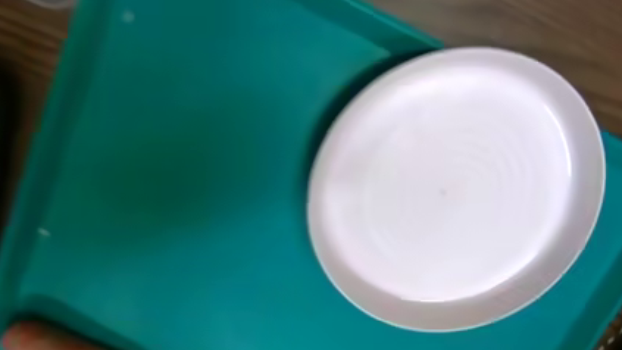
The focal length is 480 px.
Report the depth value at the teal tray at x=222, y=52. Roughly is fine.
roughly 28 centimeters
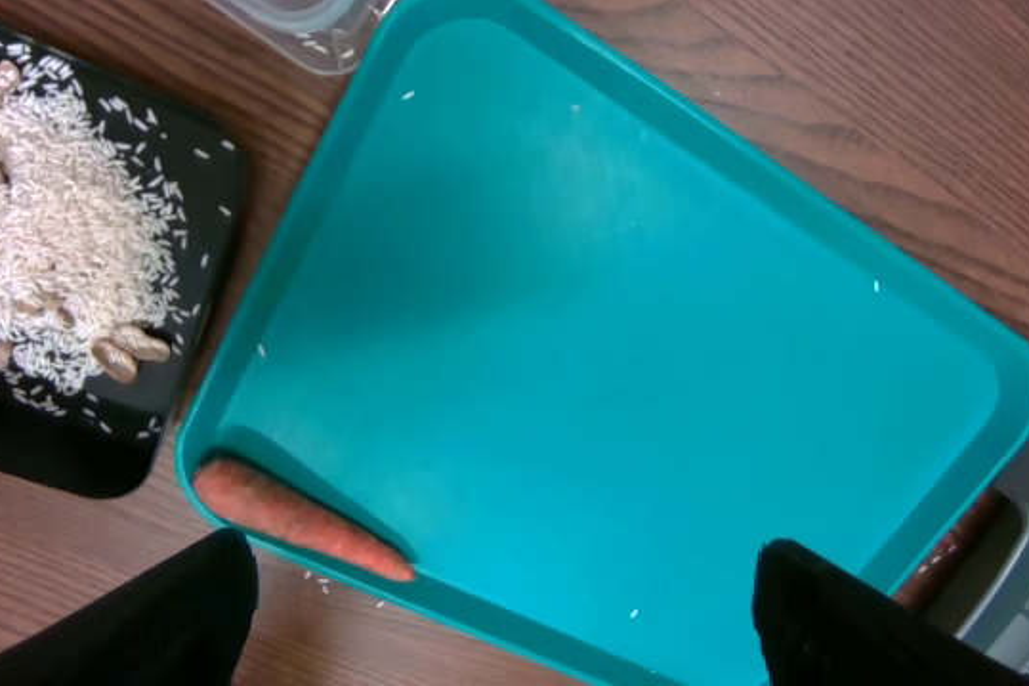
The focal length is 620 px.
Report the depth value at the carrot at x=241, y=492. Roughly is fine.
roughly 31 centimeters
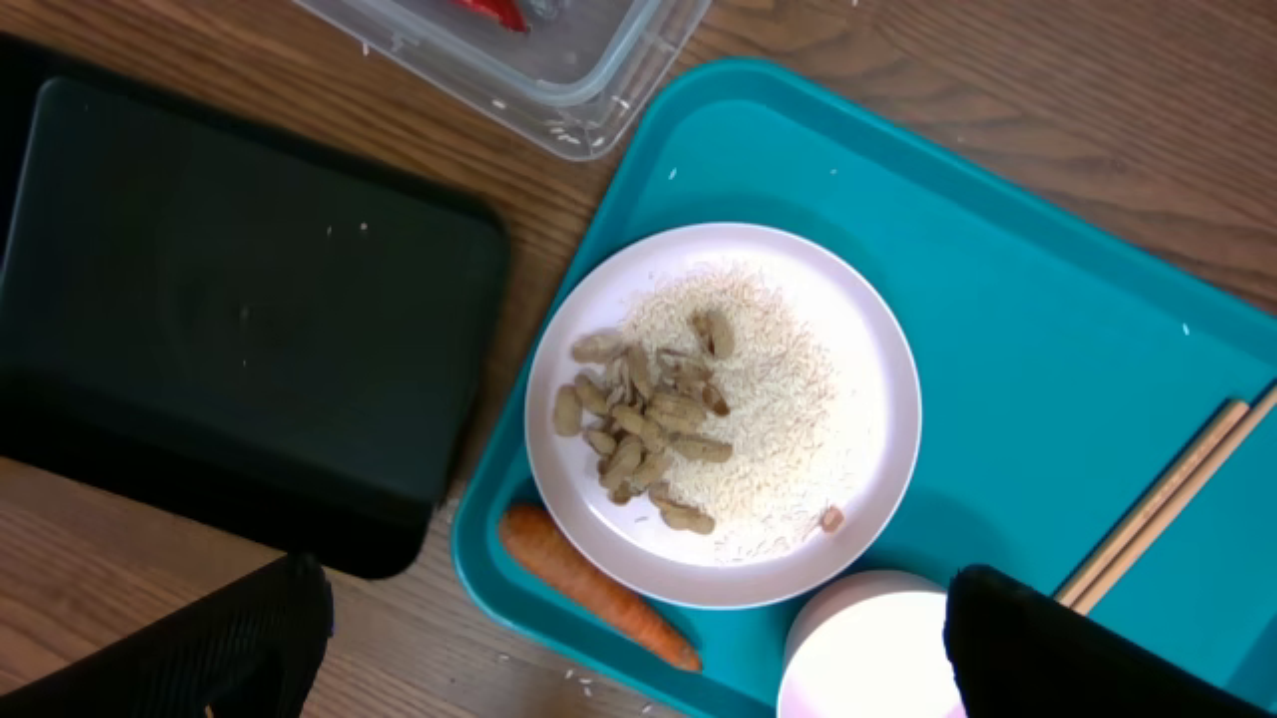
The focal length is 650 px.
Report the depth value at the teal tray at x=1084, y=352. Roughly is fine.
roughly 31 centimeters
